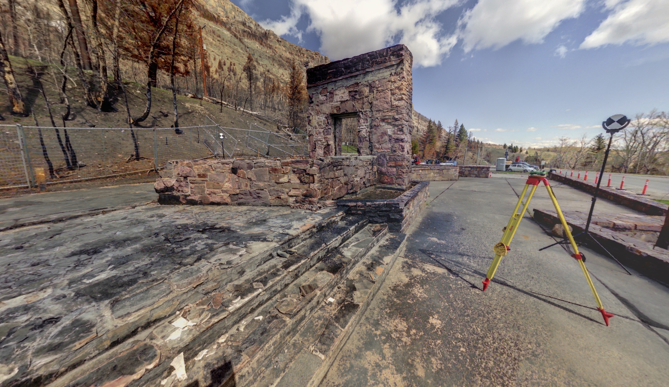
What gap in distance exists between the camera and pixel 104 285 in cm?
171

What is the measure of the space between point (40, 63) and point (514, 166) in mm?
42826

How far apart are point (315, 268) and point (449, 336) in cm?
151

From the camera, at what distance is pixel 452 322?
6.88ft

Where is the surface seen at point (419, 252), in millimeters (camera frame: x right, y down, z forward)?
(1509, 1044, 3613)

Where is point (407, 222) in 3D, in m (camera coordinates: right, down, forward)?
(1.65, 0.65, 4.61)

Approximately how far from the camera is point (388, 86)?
614 centimetres

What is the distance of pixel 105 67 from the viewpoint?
10625 millimetres

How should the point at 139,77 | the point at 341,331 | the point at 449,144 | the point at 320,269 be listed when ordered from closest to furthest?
the point at 341,331, the point at 320,269, the point at 139,77, the point at 449,144

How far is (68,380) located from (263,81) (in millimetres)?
46424

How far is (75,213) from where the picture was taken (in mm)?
3566

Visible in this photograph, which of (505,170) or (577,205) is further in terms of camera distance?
(505,170)

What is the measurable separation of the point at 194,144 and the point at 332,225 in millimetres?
12893

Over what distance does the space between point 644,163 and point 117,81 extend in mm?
51450

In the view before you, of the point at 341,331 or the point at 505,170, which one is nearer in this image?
the point at 341,331

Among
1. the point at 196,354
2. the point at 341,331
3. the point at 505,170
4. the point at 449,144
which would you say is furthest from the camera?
the point at 449,144

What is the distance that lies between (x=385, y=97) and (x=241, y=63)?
45.9 metres

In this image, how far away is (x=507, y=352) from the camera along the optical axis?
1.78 metres

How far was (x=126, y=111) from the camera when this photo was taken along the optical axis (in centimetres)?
1204

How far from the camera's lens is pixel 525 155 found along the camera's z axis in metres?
65.2

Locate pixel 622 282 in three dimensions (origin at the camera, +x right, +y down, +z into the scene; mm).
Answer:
(3989, 1227, 2834)

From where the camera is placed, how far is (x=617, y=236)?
12.0 feet

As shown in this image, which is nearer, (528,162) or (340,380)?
(340,380)
